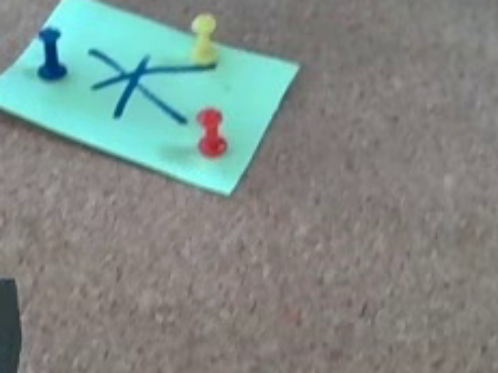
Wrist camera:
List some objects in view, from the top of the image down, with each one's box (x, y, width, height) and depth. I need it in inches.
- yellow push pin: [192, 13, 28, 52]; 9.8 in
- red push pin: [196, 108, 33, 52]; 9.0 in

